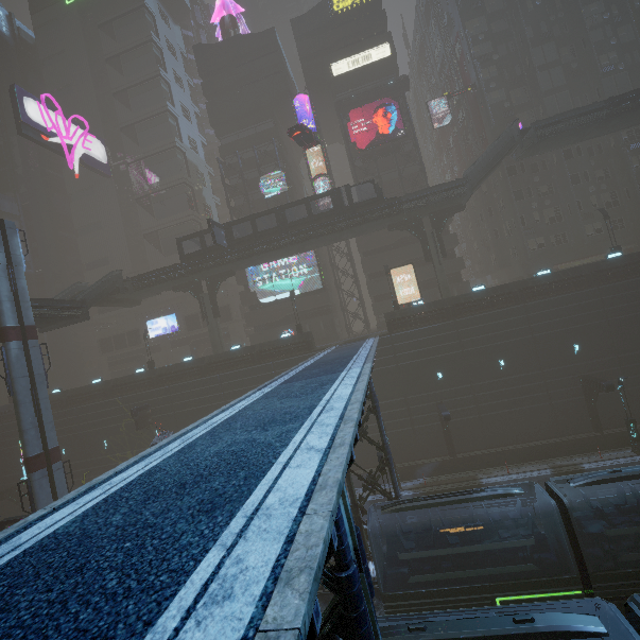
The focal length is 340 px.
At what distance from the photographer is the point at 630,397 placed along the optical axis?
94.0 ft

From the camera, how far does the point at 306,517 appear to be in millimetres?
3298

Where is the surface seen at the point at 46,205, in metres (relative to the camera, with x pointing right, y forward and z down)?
(-48.79, 60.36, -20.45)

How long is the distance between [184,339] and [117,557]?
53.0m

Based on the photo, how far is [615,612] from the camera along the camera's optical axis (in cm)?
909

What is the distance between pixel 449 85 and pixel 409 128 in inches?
549

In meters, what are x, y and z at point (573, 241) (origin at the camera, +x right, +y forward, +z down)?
(29.16, 38.71, -9.04)

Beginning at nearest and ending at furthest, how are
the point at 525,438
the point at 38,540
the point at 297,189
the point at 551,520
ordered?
the point at 38,540, the point at 551,520, the point at 525,438, the point at 297,189

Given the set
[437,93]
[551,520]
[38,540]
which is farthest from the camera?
[437,93]

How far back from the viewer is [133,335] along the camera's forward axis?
2155 inches

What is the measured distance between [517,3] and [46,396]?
202 feet

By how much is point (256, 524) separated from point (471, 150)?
54791 mm

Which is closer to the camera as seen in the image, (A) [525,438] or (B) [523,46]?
(A) [525,438]

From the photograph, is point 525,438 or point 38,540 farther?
point 525,438

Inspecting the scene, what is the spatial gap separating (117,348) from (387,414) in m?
45.7

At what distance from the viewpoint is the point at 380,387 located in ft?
107

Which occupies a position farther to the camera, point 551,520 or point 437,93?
point 437,93

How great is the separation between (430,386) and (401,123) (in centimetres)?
3115

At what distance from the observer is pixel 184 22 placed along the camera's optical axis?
77431 millimetres

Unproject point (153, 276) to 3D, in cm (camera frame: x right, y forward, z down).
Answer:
(-1830, 3731, -480)

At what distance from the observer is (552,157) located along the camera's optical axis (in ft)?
128

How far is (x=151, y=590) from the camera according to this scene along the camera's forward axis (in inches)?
111

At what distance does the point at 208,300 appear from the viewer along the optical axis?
1545 inches
